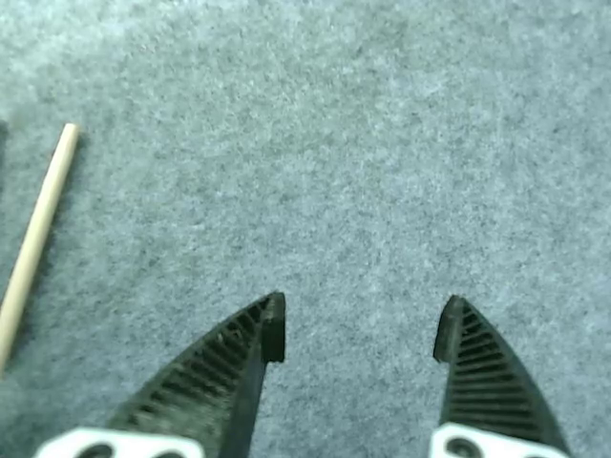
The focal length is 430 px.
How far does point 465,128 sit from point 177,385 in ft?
0.496

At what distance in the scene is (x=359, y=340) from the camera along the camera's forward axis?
0.153 m

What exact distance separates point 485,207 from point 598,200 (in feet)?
0.172

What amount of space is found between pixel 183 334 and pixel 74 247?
0.154ft

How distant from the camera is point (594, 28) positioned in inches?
8.19

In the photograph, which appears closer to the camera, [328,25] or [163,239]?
[163,239]

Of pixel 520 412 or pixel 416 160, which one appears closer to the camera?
pixel 520 412

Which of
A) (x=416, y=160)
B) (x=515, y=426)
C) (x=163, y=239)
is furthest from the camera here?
(x=416, y=160)

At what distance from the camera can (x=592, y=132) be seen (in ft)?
0.631

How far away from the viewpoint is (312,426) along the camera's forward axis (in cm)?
14.3

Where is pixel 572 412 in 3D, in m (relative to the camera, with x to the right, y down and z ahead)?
(0.096, 0.067, 0.159)

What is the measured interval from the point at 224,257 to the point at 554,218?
134mm

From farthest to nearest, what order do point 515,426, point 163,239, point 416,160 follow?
point 416,160, point 163,239, point 515,426

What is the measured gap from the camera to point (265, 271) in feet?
0.503

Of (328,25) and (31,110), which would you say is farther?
(328,25)

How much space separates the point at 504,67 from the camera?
0.193 metres

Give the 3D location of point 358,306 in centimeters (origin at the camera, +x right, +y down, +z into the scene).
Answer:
(1.7, 2.8, 15.6)

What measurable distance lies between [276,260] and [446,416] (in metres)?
0.085

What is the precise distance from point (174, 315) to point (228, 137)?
68 millimetres

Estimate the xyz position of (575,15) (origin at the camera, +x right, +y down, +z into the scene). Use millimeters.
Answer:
(127, -104, 208)

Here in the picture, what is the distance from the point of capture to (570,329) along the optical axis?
0.548 ft

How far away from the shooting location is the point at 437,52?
189 millimetres

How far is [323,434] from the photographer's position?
0.470 feet
